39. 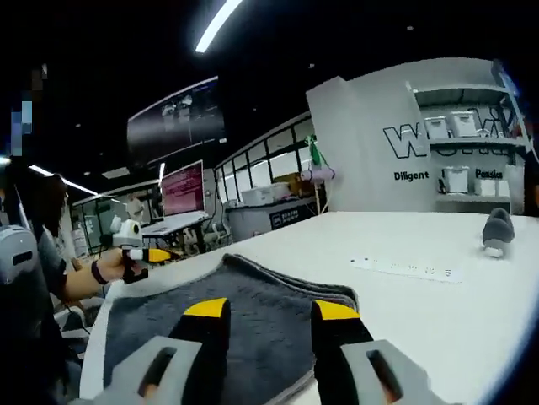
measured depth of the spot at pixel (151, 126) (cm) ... 65.8
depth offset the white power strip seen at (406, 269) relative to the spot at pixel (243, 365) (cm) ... 13.2
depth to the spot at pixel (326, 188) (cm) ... 269.7
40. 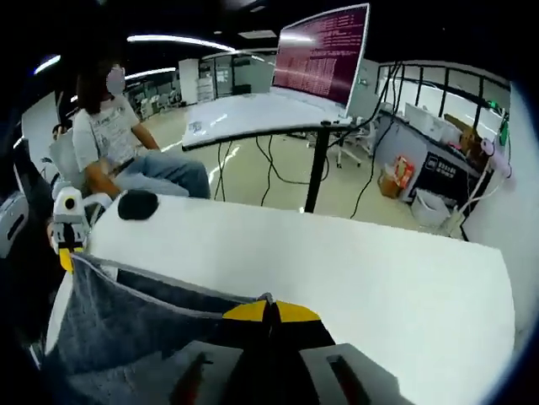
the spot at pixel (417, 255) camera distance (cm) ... 20.8
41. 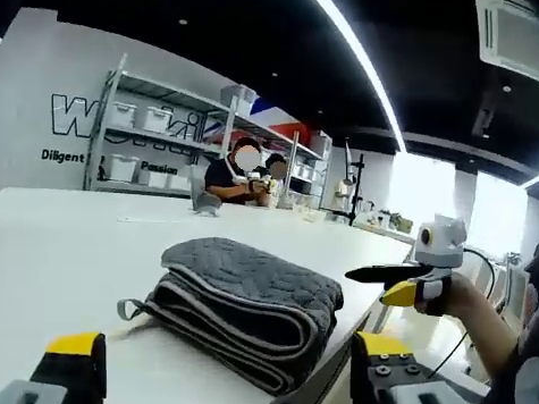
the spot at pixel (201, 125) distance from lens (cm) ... 320.5
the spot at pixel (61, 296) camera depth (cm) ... 17.6
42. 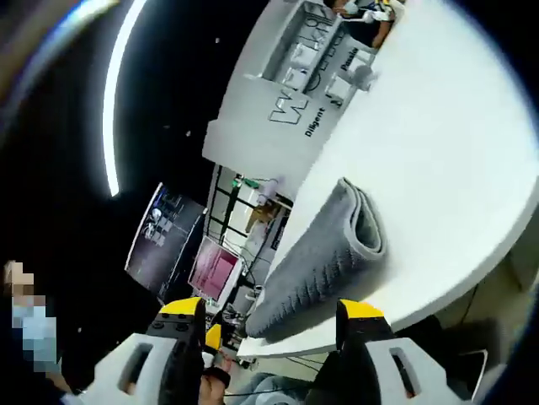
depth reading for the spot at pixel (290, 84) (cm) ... 173.9
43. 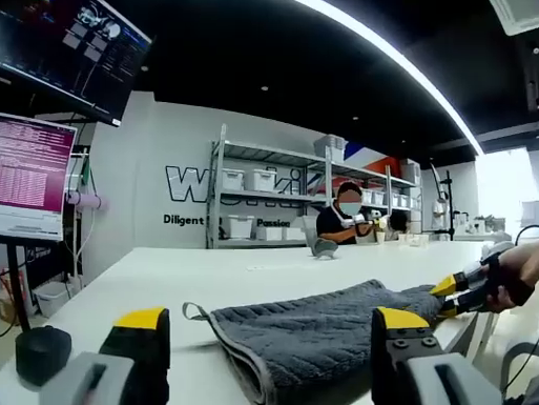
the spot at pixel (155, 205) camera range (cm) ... 251.0
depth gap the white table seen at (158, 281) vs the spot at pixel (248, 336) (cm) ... 28.1
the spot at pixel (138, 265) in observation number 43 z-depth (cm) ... 62.6
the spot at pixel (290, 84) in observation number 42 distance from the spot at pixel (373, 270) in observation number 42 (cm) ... 233.9
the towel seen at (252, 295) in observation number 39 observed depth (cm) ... 28.9
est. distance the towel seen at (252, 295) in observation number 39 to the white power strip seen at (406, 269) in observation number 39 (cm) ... 30.8
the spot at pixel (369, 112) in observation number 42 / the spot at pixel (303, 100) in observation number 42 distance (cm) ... 236.5
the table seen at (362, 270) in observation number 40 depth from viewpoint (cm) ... 19.8
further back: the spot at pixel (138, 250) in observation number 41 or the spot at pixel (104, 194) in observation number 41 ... spot at pixel (104, 194) in observation number 41
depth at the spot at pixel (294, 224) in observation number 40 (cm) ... 25.2
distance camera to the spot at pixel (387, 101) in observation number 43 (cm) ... 275.3
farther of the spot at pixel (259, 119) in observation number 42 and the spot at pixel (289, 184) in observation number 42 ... spot at pixel (289, 184) in observation number 42
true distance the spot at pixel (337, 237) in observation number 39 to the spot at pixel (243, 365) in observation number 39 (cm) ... 50.7
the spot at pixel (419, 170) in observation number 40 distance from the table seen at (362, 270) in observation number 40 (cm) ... 166.0
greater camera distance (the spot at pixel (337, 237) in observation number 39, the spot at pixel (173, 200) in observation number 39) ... spot at pixel (173, 200) in observation number 39
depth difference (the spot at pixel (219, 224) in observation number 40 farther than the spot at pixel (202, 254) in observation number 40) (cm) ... 3.7
